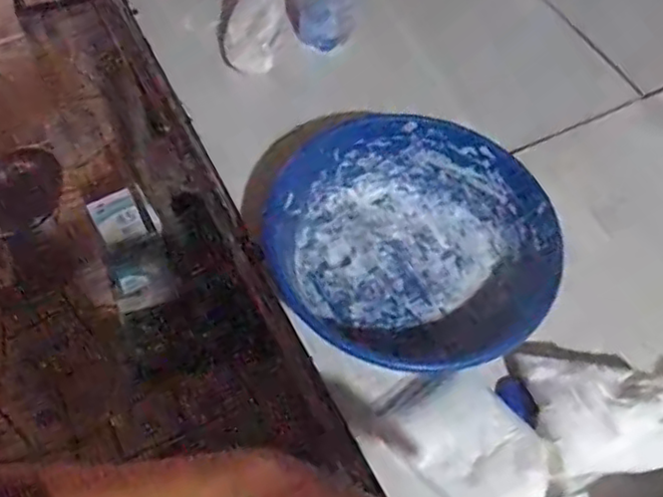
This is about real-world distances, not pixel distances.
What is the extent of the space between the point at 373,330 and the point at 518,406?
0.457 ft

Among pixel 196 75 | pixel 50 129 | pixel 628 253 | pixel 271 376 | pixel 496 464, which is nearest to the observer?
pixel 50 129

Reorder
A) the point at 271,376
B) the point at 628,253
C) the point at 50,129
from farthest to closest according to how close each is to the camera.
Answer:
the point at 628,253
the point at 271,376
the point at 50,129

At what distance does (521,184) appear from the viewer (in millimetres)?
679

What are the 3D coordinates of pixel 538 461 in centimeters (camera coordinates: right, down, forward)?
(16.0, 16.8, 55.7)

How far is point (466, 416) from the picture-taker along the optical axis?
0.58 m

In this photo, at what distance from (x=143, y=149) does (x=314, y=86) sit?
0.37 metres

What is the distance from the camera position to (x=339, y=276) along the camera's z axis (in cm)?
66.9

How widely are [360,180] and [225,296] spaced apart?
194 millimetres

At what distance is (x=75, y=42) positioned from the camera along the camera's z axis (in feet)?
1.46

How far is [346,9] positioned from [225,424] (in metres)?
0.49

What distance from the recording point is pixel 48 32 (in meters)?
0.43

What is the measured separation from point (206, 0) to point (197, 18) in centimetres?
2.5

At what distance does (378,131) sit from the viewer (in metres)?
0.69

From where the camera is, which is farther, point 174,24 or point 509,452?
point 174,24

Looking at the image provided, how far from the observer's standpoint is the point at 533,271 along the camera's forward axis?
2.105 ft

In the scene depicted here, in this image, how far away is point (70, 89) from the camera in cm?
48.2

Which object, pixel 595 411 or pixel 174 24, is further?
pixel 174 24

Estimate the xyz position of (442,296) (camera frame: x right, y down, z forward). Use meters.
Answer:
(0.105, 0.046, 0.674)

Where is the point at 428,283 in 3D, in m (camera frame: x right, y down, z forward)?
(0.093, 0.034, 0.678)

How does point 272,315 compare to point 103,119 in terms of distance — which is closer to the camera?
point 103,119

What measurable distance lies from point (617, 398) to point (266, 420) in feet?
0.98

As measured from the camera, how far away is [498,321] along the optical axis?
24.24 inches
